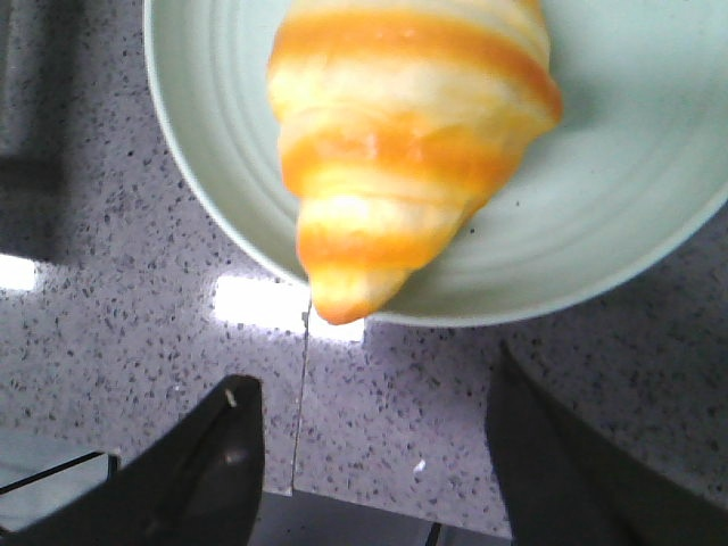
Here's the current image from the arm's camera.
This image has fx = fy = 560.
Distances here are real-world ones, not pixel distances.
The spot at x=348, y=192 and the spot at x=567, y=209 are 77 mm apart.
The spot at x=670, y=281 is at a depth of 180 mm.
The spot at x=248, y=172 is at a depth of 200 mm.
The camera sees the spot at x=678, y=366 at a depth of 180 mm.
The estimated distance from the spot at x=248, y=172 to the spot at x=579, y=81 is 115 mm.
From the lens, the spot at x=402, y=404 is about 203 mm away.
distance from the spot at x=670, y=281 to the spot at x=678, y=366 is roughly 27 mm
Looking through the camera, the spot at x=579, y=81 is about 182 mm away.
